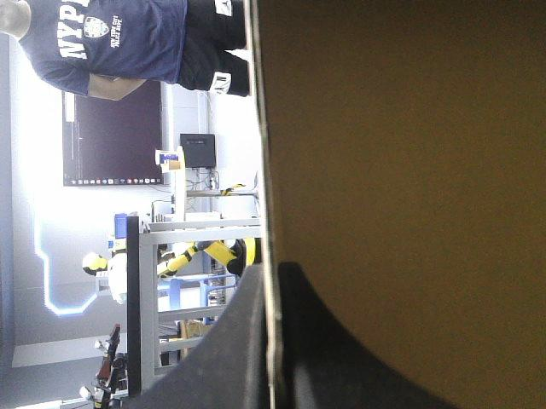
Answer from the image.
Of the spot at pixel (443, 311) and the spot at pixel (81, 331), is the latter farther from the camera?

Yes.

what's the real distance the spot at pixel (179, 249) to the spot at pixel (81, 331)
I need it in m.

Just about 3.43 meters.

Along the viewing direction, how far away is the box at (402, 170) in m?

Somewhere near 0.15 meters.

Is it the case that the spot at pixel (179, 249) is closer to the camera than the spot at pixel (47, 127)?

Yes.

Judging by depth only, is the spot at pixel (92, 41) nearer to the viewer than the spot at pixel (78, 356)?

Yes.

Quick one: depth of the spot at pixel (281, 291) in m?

Around 0.10 meters.

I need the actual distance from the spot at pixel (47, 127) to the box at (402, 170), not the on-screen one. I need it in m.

They're about 6.08 meters apart.

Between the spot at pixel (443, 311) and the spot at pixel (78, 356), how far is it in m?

About 6.37 meters, straight-line.

